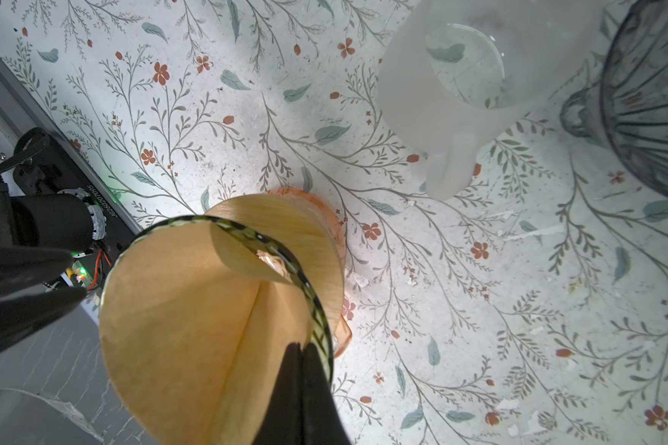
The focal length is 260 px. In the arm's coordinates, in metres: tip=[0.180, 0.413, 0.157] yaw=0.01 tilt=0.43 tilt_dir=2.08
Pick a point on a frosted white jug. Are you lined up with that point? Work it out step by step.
Frosted white jug: pixel (483, 51)
Spot straight below the gripper: (334, 255)
Error right in the picture ≈ 0.113 m
Error up in the picture ≈ 0.156 m
Picture right, in the arm's axes = (cos(yaw), sin(yaw)) = (cos(0.01), sin(0.01)) = (1.000, 0.010)
Picture up, in the arm's axes = (-sin(yaw), cos(yaw)) = (-0.010, 1.000)
Move = error right × picture right + error up × picture up = 0.113 × (1.000, 0.010) + 0.156 × (-0.010, 1.000) = (0.111, 0.157) m
Goal = tip + move = (0.180, 0.413) + (0.111, 0.157) = (0.291, 0.570) m
Distance to move = √(0.111² + 0.157²) = 0.192 m
Lined up (within 0.02 m)? 0.192 ≥ 0.02, so no
